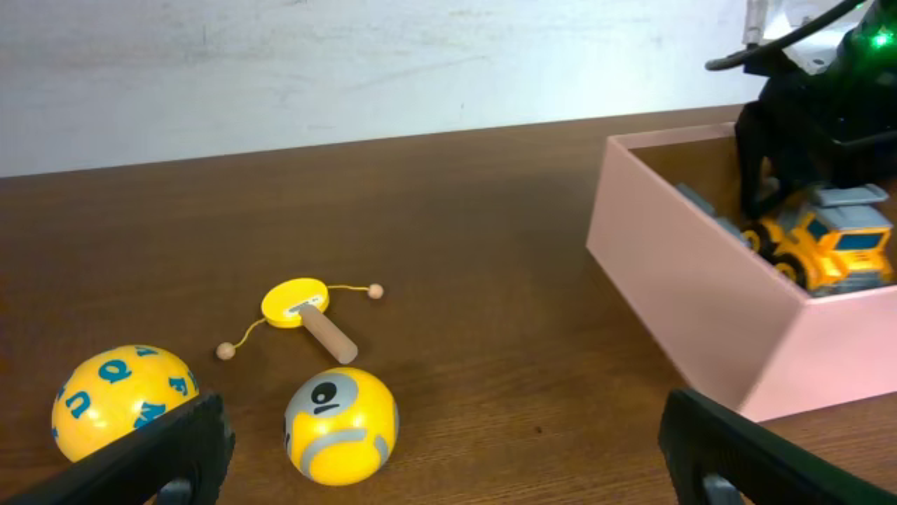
the yellow ball seen at (x=132, y=383) vs the toy vehicle seen at (x=820, y=243) closer to fingers	yellow ball
